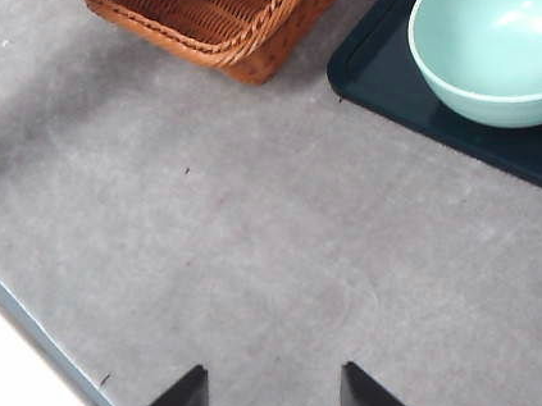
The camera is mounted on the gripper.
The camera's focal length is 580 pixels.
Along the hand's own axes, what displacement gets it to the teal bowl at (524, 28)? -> 161 millimeters to the right, then 67 millimeters up, then 291 millimeters forward
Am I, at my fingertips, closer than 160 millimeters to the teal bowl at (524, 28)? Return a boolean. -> false
